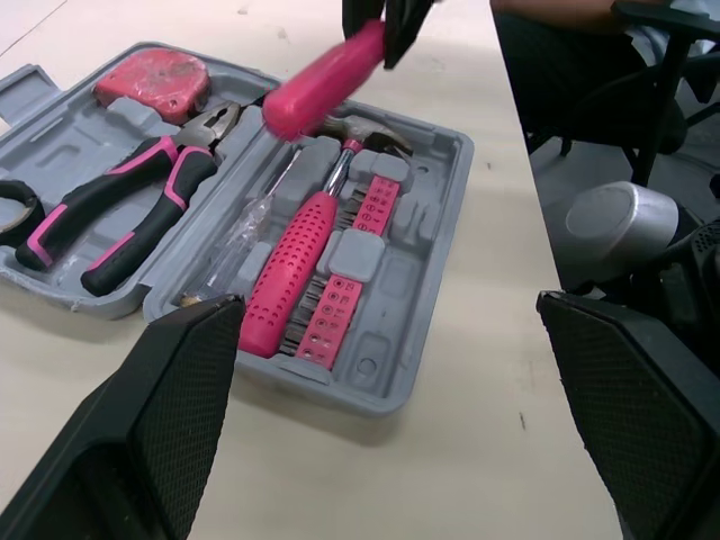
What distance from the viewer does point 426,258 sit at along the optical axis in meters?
0.231

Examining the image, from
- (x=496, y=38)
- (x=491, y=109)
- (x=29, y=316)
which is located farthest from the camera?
(x=496, y=38)

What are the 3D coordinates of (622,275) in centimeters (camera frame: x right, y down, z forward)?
(21.8, 0.5, 36.6)

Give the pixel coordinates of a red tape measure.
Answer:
[152, 81]

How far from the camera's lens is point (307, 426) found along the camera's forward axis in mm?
182

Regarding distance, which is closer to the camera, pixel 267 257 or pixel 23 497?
pixel 23 497

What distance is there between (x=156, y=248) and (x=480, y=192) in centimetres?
19.5

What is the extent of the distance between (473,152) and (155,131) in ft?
0.639

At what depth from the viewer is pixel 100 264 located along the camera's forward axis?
0.193 meters

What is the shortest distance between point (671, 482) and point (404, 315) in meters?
0.152

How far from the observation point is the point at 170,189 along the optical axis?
228mm

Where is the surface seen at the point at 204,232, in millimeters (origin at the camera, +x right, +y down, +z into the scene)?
(-75, -18, 214)

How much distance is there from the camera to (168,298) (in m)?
0.192

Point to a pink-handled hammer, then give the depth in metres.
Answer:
(298, 271), 0.209 metres

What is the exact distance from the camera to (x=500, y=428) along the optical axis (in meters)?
0.192

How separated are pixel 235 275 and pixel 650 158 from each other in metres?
0.962

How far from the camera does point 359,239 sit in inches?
8.80

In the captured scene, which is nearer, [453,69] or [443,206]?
[443,206]

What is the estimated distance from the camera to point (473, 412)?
19.5 cm
